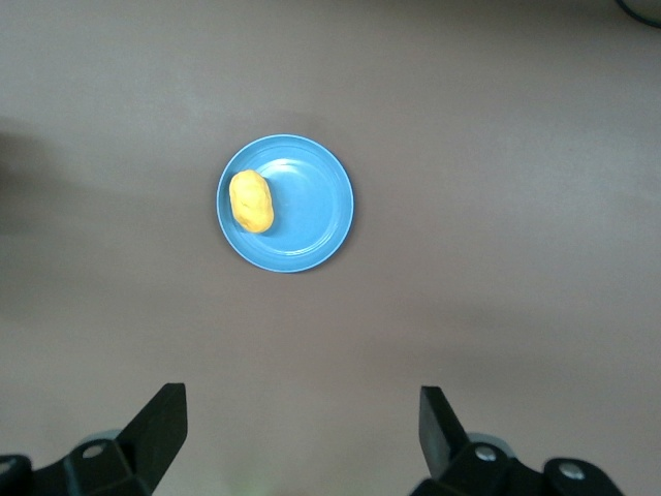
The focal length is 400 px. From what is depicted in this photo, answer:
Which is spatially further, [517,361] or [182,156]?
[517,361]

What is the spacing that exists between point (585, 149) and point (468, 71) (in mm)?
207

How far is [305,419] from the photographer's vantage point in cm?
65.6

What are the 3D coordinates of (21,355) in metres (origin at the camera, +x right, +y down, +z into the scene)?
(-0.511, 0.174, 0.648)

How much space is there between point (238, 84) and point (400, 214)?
30.4 cm

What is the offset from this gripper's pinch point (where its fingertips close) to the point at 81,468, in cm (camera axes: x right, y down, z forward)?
(-5.2, -0.5, -6.4)

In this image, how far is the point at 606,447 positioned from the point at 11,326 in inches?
39.05

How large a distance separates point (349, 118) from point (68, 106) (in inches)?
16.41

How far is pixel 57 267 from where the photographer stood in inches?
24.57

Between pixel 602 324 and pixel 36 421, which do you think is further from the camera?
pixel 36 421

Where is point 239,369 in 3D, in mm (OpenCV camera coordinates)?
(-152, 194, 645)

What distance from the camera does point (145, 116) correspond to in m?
0.587

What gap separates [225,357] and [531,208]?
0.528 metres

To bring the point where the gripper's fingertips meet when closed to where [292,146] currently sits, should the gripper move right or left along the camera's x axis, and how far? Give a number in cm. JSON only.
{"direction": "left", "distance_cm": 4.7}

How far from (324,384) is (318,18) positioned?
55.3cm

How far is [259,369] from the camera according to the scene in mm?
644

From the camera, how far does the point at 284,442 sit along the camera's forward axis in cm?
66.4

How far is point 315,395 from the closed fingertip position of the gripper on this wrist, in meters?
0.517

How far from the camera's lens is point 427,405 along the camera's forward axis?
0.134m

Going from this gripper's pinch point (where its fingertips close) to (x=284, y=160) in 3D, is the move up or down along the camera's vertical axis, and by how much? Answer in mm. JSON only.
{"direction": "up", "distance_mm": 190}

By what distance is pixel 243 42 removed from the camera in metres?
0.569

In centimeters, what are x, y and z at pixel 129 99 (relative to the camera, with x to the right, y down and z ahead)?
(-30.0, -22.1, 58.4)

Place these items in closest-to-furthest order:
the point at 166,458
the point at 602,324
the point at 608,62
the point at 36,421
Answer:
1. the point at 166,458
2. the point at 608,62
3. the point at 602,324
4. the point at 36,421

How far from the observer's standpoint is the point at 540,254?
1.992 feet

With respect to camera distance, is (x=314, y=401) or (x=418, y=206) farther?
(x=314, y=401)

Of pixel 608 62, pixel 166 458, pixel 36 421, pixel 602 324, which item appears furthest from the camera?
pixel 36 421

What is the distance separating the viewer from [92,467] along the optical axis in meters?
0.100
